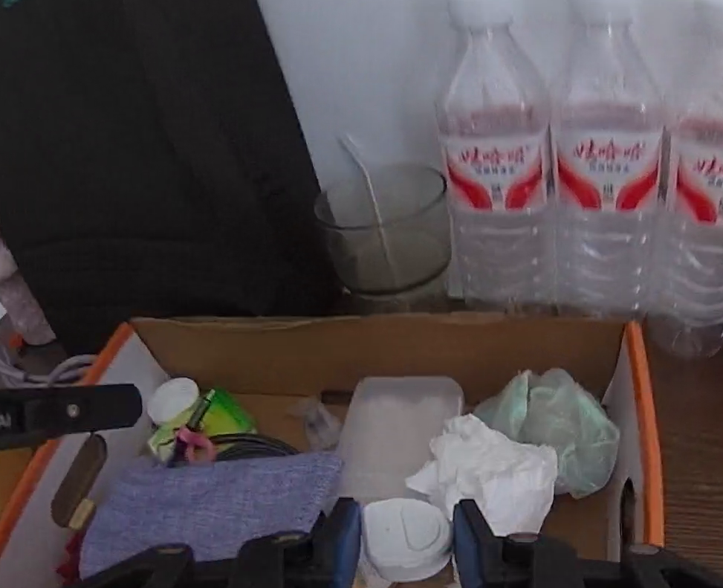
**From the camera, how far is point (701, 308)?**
Approx. 297 mm

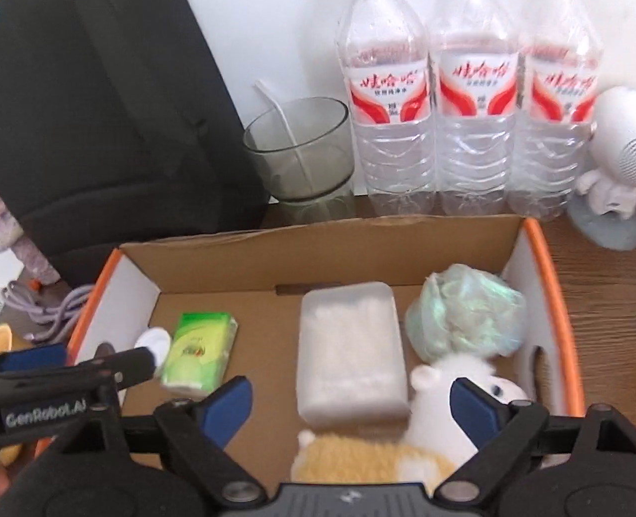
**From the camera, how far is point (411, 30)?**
Approx. 210 mm

